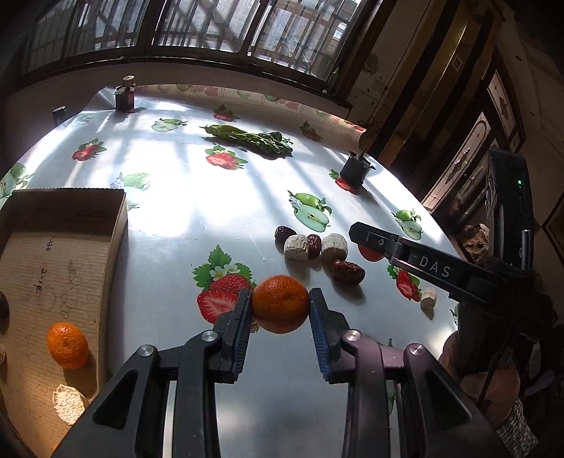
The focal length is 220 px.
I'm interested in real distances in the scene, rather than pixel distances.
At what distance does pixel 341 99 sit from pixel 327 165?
1.039m

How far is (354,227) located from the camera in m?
0.197

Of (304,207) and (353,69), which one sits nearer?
(304,207)

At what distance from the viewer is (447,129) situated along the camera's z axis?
1.056 meters

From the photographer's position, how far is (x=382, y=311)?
0.241 meters

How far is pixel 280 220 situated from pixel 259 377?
0.196 m

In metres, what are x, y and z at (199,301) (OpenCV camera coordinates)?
(-0.072, 0.056, 0.177)

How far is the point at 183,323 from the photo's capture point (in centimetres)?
15.7

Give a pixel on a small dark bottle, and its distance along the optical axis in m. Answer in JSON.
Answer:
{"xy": [124, 96], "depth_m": 0.359}

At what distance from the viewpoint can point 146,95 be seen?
43.8cm

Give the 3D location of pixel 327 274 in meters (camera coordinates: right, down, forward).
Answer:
(0.056, 0.045, 0.253)

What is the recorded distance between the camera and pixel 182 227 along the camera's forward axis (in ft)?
0.732

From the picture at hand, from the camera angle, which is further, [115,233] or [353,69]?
[353,69]

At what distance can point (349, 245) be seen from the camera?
30.7 centimetres

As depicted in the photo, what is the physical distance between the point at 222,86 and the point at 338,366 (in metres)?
1.297

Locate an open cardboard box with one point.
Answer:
(70, 246)

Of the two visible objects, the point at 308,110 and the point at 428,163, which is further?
the point at 428,163

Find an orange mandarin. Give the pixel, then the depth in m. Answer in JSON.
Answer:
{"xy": [280, 303], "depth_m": 0.106}

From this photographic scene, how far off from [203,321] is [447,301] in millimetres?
405

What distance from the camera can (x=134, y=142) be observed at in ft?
0.996
